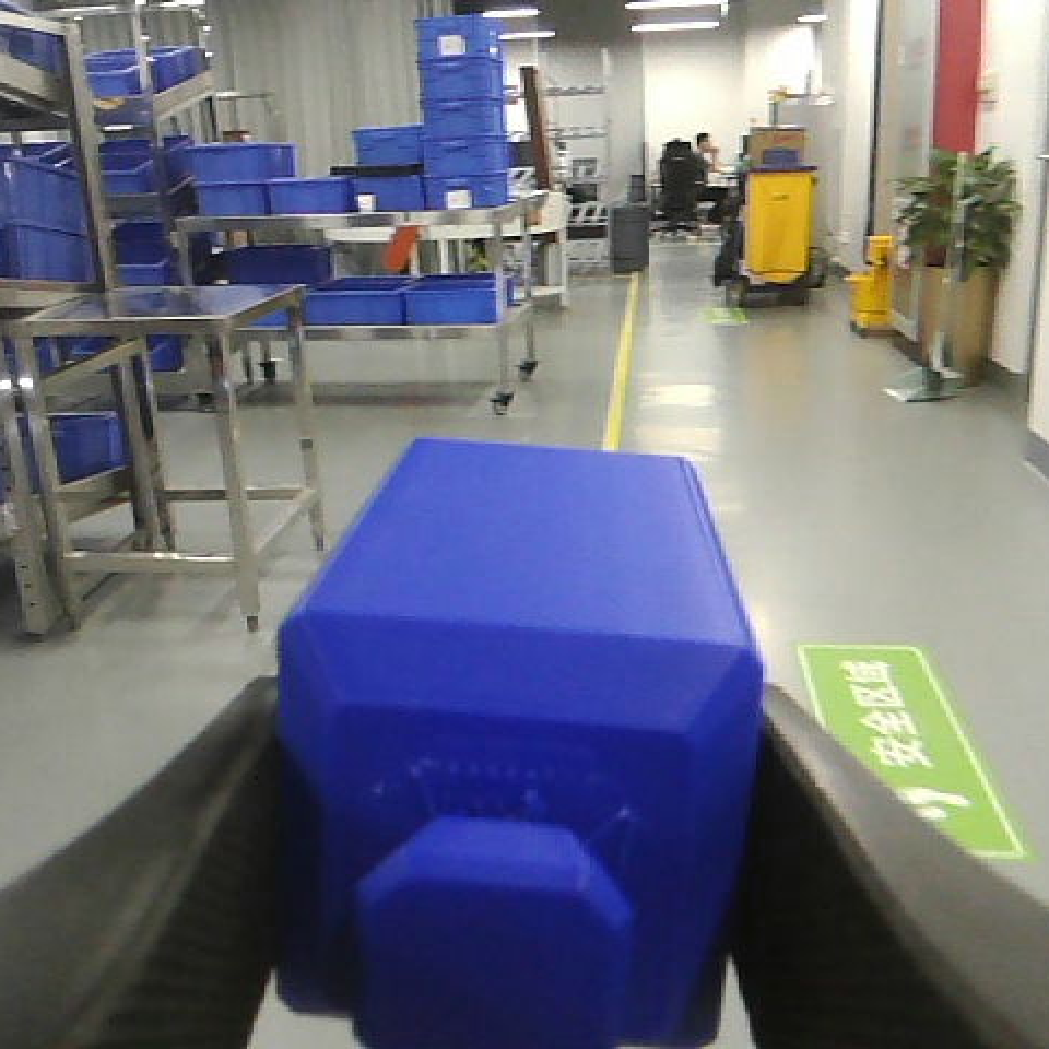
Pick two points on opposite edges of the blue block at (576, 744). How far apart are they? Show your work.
Actual size ≈ 4.4 cm
Edge pixels: (280, 743), (758, 746)
Apparent size = √((758 − 280)² + (746 − 743)²) = 478 px
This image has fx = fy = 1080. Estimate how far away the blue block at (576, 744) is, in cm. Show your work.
Depth = focal length × actual size / apparent size = 1080 × 4.4 / 478 = 9.9 cm
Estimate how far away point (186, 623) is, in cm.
275.8
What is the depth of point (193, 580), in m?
3.057
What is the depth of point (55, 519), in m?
2.686
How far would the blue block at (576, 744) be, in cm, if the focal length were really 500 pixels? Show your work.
Depth = focal length × actual size / apparent size = 500 × 4.4 / 478 = 4.6 cm
